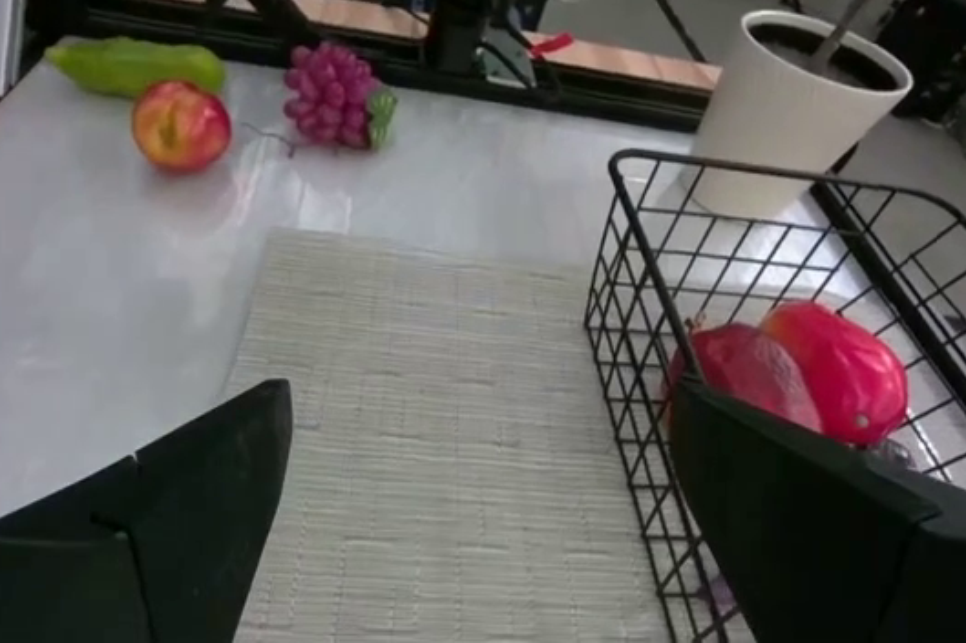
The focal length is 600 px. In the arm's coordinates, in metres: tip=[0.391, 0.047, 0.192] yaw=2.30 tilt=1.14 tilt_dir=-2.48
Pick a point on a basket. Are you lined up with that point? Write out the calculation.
Basket: at (769, 353)
Spot straight below the gripper: below the image
Gap right in the image ≈ 0.186 m
Gap up in the image ≈ 0.142 m
Image right, in the arm's axes = (cos(yaw), sin(yaw)) = (cos(2.30), sin(2.30)) = (-0.666, 0.746)
Image up, in the arm's axes = (-sin(yaw), cos(yaw)) = (-0.746, -0.666)
Move = gap right × image right + gap up × image up = 0.186 × (-0.666, 0.746) + 0.142 × (-0.746, -0.666) = (-0.230, 0.044) m
Target = tip + move = (0.391, 0.047) + (-0.230, 0.044) = (0.161, 0.091) m
Length of the move = √((-0.230)² + 0.044²) = 0.234 m
Lined up (within 0.02 m)? 0.234 ≥ 0.02, so no
